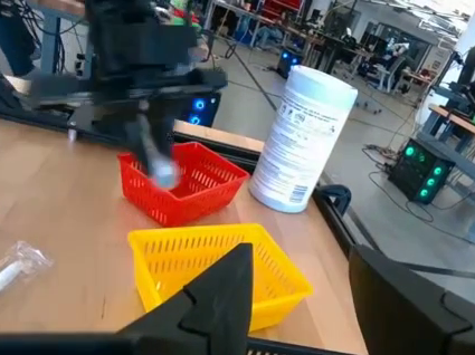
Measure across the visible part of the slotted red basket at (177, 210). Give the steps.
Physical size: about 17.0 cm
Edges: (124, 194), (246, 172)
Size in pixels = sqrt((246 - 124)^2 + (194 - 172)^2) = 124 px
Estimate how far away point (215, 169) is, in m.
0.558
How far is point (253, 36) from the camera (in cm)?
496.9
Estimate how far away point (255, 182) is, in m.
0.606
